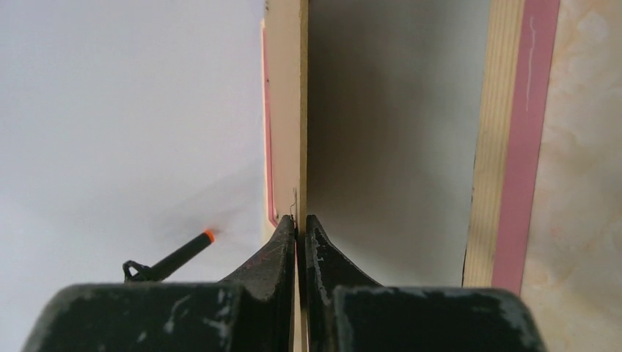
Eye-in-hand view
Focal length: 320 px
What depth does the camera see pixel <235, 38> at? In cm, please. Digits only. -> 51.9
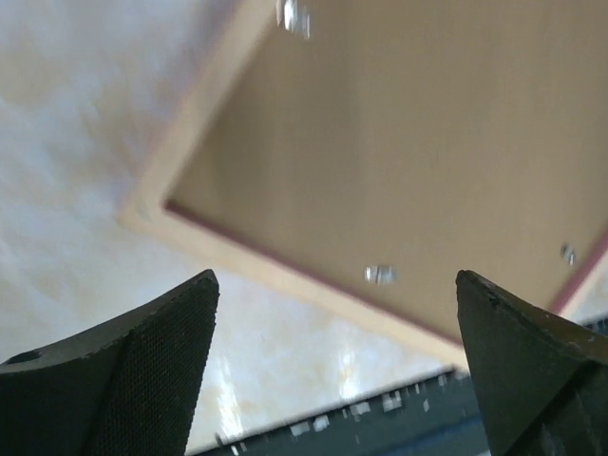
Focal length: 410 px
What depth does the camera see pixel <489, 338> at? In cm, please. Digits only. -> 11.2
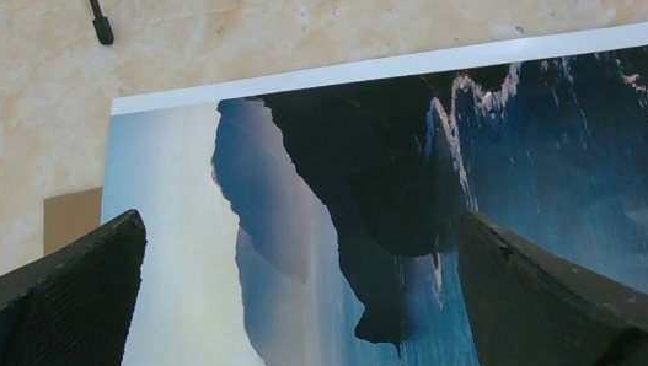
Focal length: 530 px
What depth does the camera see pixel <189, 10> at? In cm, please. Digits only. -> 42.0
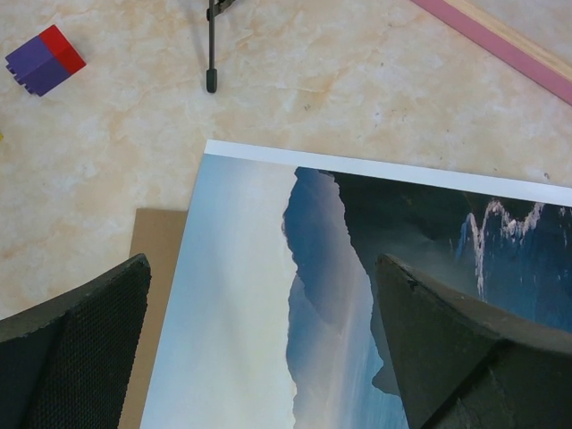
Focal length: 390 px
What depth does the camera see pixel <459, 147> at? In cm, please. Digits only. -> 36.2
